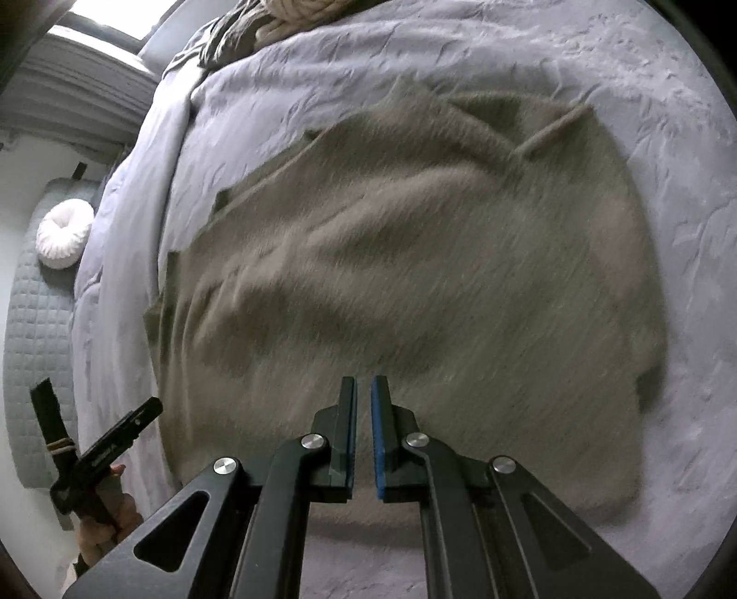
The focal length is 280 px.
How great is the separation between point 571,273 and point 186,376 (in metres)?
0.314

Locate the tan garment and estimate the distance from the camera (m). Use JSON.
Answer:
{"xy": [415, 286], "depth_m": 0.154}

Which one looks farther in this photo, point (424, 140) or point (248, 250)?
point (248, 250)

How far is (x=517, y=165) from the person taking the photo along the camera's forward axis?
0.426 feet

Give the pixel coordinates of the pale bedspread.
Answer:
[645,115]

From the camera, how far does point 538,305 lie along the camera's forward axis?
0.123 meters

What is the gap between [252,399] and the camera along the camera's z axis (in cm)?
19.0

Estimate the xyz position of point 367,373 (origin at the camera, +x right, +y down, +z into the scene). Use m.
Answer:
(0.003, 0.035, 0.158)

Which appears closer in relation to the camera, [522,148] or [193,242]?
[522,148]

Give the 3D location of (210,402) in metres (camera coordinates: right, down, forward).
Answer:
(-0.132, 0.078, 0.212)

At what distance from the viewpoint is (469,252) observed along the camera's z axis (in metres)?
0.144

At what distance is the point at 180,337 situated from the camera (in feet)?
0.843

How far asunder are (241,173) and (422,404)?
27.0cm

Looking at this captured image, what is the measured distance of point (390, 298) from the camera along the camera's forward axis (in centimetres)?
15.8

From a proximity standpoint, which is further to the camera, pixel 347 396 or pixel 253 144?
pixel 253 144

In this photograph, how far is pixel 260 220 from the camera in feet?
0.742

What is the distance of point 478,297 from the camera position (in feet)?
0.456

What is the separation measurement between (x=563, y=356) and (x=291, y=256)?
0.585ft

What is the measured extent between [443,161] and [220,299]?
0.202 m
